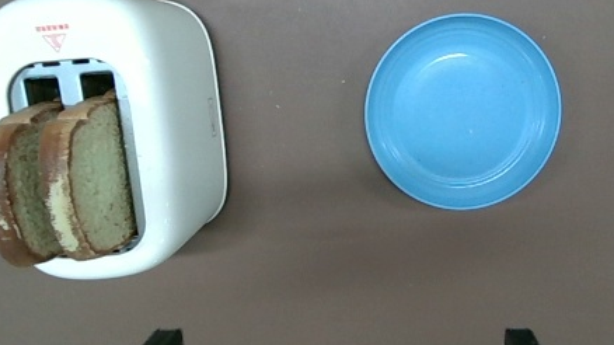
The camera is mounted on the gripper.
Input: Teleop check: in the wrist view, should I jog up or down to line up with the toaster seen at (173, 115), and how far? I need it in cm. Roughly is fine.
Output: up by 5
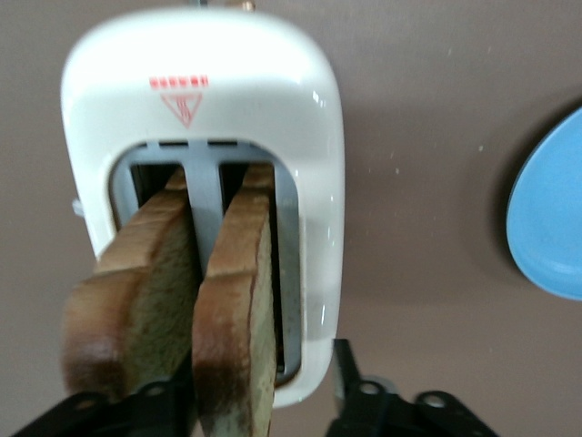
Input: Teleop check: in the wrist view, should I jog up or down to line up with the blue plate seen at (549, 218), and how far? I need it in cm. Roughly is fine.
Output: up by 5
